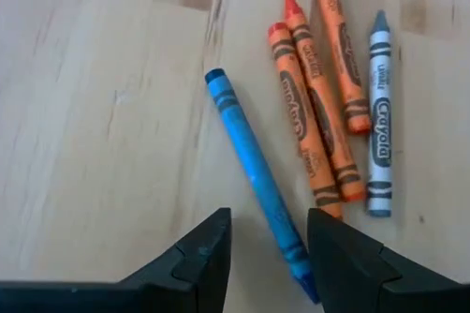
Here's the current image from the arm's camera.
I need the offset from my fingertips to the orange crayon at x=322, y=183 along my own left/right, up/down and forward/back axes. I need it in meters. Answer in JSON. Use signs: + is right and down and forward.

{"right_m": 0.018, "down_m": -0.013, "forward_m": 0.006}

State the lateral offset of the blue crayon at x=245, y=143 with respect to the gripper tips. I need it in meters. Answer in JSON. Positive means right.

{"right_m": -0.010}

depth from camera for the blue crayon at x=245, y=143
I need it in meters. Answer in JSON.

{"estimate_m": 0.110}

